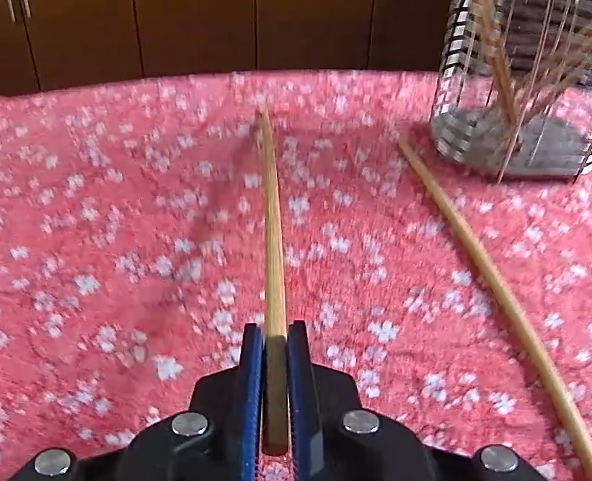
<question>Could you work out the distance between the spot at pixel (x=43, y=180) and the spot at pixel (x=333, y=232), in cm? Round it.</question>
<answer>Approximately 19 cm.</answer>
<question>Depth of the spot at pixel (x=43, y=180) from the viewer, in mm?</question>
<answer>It's 257 mm away.</answer>
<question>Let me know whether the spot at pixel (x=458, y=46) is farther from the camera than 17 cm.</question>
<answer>yep</answer>
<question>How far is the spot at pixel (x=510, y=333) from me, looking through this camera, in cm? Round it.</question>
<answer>Depth: 19 cm.</answer>
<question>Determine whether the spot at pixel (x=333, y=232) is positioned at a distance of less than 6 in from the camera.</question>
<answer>nope</answer>
